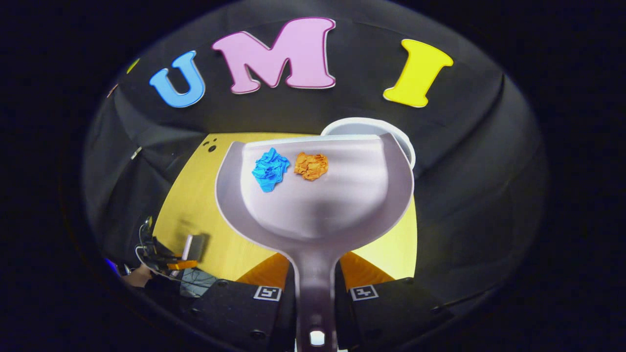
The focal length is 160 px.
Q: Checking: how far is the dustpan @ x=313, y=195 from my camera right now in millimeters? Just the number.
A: 173
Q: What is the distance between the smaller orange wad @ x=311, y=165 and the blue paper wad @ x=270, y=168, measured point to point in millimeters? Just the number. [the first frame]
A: 49
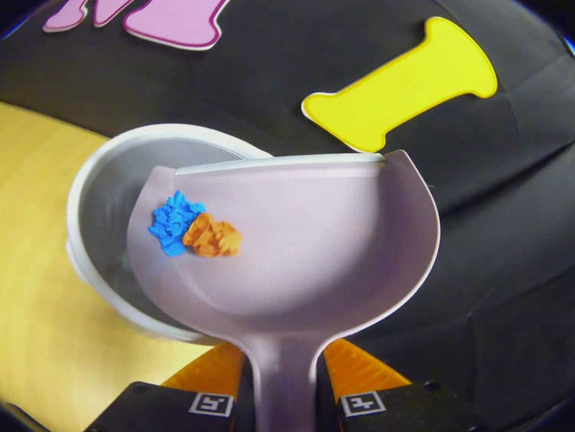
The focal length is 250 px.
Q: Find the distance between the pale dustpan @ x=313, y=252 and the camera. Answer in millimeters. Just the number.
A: 168
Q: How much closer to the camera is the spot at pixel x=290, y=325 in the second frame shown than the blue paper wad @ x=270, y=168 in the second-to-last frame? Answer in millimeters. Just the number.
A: 45
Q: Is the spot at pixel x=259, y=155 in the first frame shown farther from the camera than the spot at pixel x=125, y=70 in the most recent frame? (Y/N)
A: N
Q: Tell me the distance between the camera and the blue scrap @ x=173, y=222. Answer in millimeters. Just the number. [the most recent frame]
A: 166
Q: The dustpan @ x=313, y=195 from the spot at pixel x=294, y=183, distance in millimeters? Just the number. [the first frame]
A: 29
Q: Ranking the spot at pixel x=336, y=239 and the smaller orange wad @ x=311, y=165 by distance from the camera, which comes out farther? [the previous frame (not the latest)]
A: smaller orange wad @ x=311, y=165
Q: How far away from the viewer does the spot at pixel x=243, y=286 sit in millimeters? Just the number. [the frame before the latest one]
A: 61
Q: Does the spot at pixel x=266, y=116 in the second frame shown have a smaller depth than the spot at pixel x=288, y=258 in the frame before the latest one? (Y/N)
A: N
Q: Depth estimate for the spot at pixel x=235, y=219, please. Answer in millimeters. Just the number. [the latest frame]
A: 178
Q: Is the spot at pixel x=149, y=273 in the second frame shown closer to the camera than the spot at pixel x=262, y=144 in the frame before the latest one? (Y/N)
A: Y
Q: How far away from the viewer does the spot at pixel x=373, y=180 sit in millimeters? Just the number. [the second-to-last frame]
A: 172
